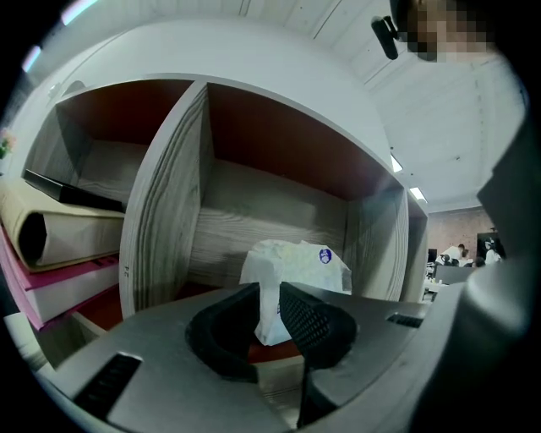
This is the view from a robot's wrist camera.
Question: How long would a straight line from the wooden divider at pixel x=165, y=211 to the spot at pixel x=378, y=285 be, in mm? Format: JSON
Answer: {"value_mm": 306}

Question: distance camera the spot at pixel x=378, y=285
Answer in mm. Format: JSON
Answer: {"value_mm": 167}

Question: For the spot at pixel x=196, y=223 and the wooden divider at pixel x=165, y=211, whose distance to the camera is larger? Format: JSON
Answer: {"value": "spot at pixel x=196, y=223"}

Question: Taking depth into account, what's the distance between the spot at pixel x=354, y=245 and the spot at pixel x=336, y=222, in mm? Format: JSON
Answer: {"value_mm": 62}

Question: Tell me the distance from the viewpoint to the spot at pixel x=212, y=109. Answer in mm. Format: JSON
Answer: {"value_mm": 98}

